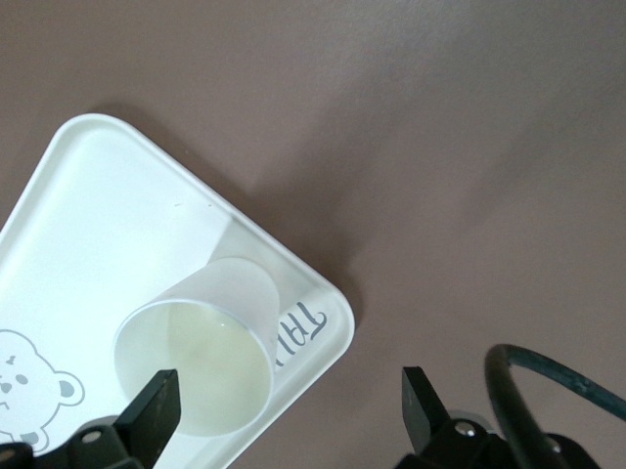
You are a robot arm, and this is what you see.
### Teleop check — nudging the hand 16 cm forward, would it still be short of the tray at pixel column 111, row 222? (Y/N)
N.

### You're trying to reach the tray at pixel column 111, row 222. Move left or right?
Left, as far as I can tell.

